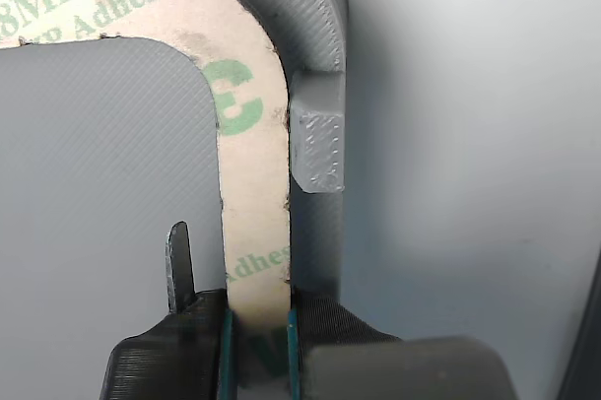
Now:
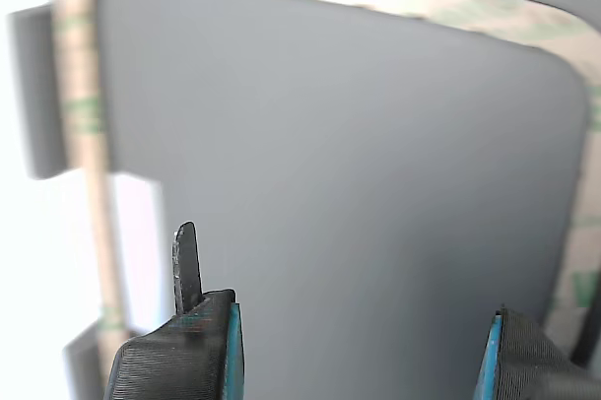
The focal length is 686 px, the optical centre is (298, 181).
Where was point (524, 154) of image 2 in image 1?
[150, 180]
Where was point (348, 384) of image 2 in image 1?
out of view
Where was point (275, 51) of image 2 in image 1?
out of view
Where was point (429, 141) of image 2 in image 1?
[34, 192]
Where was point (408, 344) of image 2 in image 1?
out of view
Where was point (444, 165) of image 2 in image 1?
[63, 216]
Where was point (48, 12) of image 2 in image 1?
out of view
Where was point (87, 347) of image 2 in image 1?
out of view
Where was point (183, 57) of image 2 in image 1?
out of view
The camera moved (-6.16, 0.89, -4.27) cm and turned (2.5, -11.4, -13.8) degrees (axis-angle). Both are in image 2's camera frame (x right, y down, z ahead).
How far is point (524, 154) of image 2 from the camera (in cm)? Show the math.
Match in image 1: (150, 180)
Lens distortion: too large to triangulate
Depth ≈ 16.9 cm
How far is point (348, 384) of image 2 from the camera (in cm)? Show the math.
Match in image 1: out of view, so can't triangulate
Depth ≈ 22.4 cm
